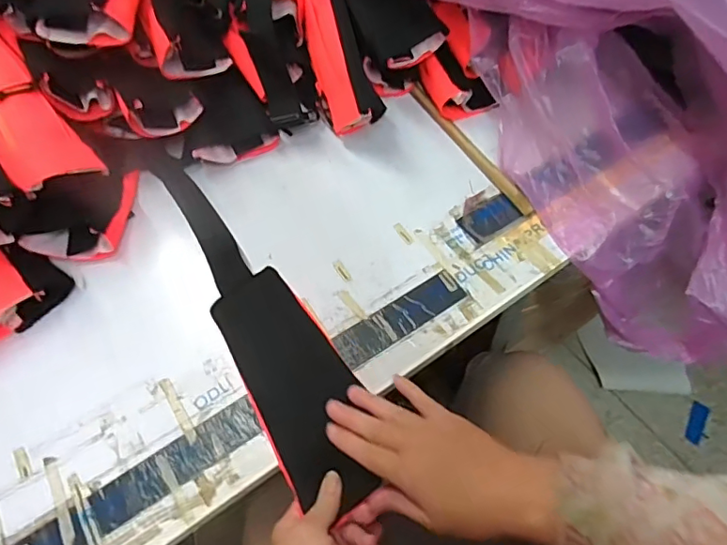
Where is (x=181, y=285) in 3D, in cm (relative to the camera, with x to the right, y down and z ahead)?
(-19.6, 1.4, 56.3)

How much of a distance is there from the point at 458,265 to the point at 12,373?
18.28 inches

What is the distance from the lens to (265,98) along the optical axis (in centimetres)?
62.6

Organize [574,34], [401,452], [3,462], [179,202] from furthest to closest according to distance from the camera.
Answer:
[179,202] → [574,34] → [3,462] → [401,452]

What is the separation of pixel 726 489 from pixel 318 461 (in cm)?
29.5

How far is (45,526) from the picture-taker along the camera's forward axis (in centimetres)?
44.7

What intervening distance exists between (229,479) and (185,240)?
0.874 feet

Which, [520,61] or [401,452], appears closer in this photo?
[401,452]

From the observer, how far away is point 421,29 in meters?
0.61

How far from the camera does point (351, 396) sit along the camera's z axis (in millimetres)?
461

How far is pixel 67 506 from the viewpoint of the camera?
0.46 metres

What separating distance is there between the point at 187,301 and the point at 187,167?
0.18 meters

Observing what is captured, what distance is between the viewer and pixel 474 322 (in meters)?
0.52

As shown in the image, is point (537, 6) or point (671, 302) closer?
point (537, 6)

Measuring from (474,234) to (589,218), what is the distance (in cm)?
12.1

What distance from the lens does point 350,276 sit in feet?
1.83

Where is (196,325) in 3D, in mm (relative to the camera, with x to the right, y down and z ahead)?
(-172, 54, 541)

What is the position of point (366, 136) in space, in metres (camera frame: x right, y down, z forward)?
(0.004, -0.174, 0.657)

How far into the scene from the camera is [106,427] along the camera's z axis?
1.611 feet

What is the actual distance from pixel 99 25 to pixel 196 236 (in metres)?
0.24

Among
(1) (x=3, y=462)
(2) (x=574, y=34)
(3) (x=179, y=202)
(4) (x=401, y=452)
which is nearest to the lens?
(4) (x=401, y=452)

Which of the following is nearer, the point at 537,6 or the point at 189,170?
the point at 537,6

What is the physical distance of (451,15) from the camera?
621 millimetres
